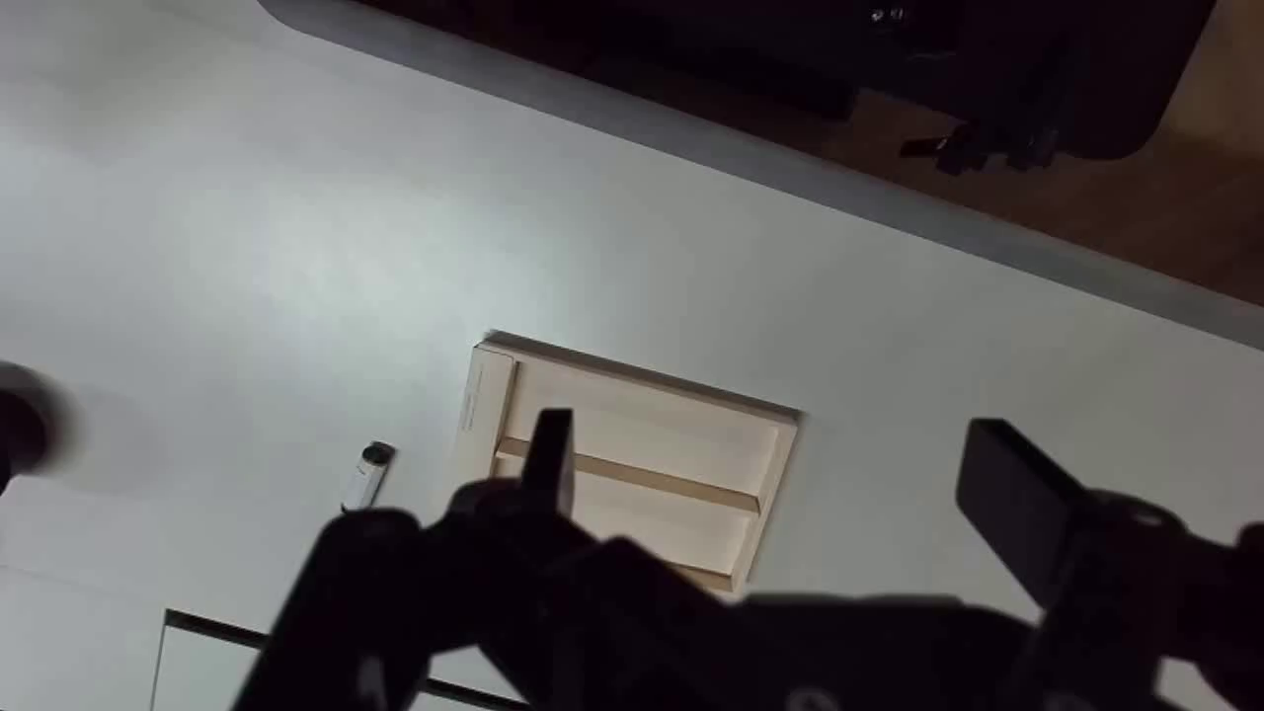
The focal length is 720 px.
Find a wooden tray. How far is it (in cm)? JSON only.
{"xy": [682, 445], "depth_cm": 65.6}
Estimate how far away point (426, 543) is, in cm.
11.2
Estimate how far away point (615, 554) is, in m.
0.096
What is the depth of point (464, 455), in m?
0.640
